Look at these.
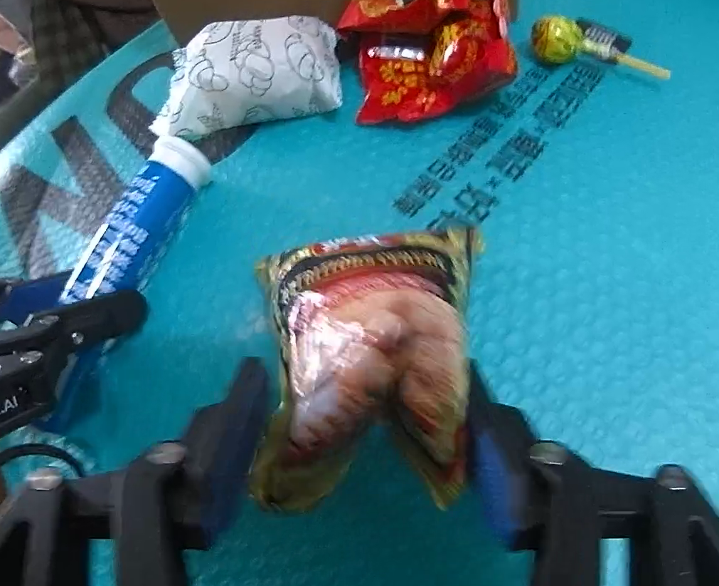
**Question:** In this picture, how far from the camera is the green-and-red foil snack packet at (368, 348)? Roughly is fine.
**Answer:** 0.09 meters

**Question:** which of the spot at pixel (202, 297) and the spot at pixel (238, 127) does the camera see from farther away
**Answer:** The spot at pixel (238, 127)

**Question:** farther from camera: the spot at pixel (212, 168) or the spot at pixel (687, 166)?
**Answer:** The spot at pixel (212, 168)

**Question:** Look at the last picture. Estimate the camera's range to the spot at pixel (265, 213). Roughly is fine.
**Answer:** 0.18 meters

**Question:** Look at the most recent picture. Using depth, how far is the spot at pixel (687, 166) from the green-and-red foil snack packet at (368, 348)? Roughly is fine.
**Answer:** 0.17 meters

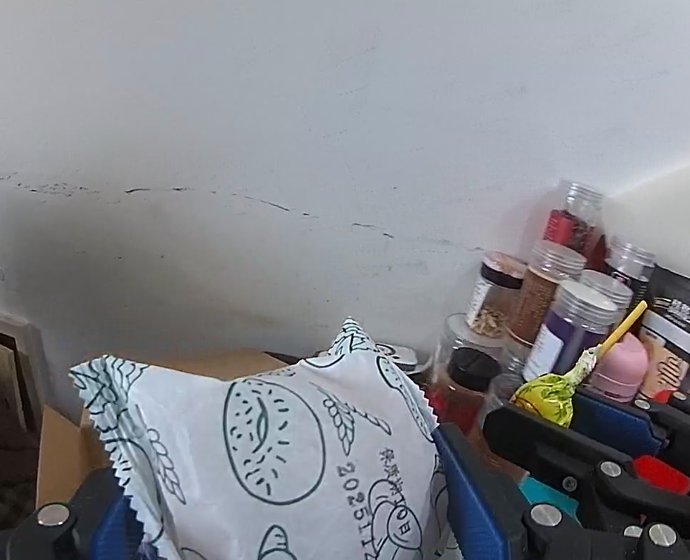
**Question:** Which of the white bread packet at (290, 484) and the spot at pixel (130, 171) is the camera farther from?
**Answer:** The spot at pixel (130, 171)

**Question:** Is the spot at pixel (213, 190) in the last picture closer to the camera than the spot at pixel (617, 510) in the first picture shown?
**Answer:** No

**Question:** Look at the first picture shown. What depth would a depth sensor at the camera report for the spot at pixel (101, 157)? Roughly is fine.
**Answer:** 0.23 meters

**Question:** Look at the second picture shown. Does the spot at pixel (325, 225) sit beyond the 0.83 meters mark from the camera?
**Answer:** No

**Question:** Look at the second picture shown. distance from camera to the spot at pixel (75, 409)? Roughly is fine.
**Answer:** 0.70 meters

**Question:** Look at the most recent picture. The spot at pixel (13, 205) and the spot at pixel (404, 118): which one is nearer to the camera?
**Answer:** The spot at pixel (404, 118)

